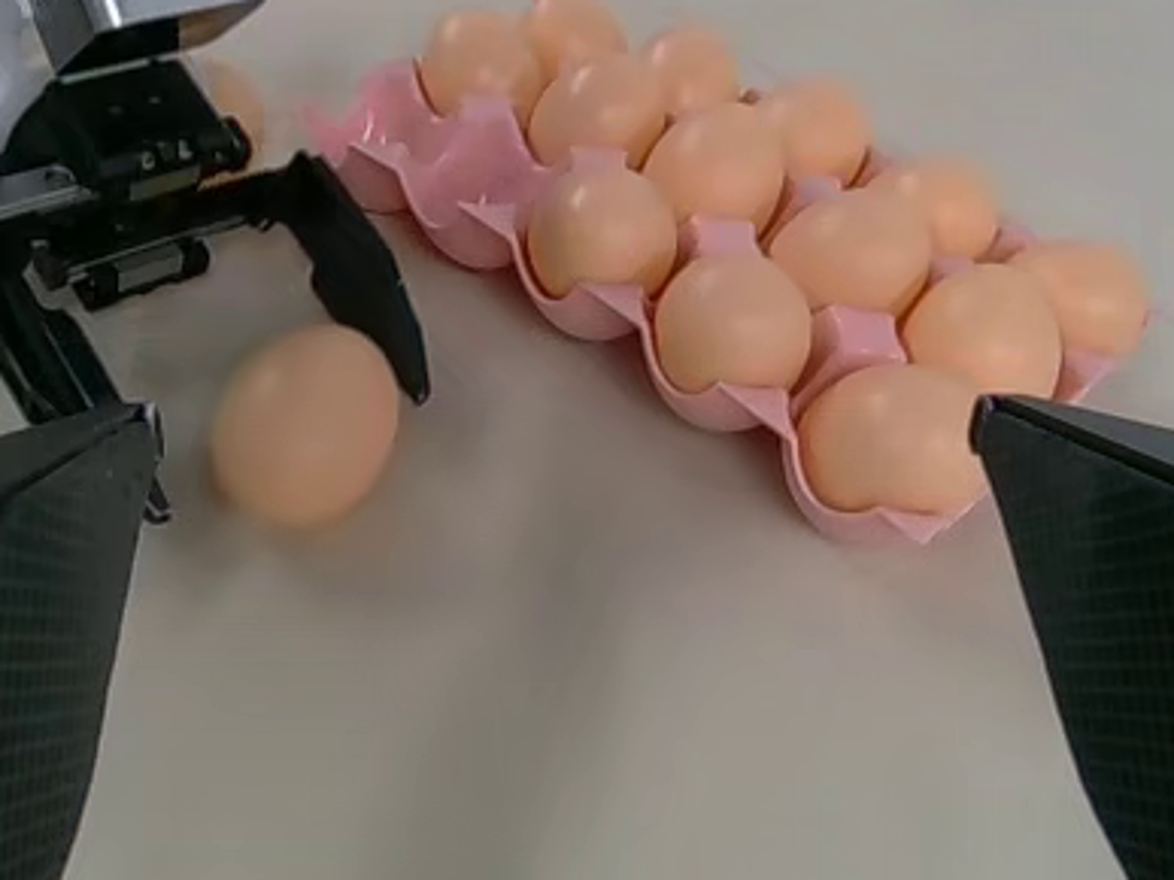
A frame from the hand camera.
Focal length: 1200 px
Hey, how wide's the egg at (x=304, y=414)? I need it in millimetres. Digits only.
42
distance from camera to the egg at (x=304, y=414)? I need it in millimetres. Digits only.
266
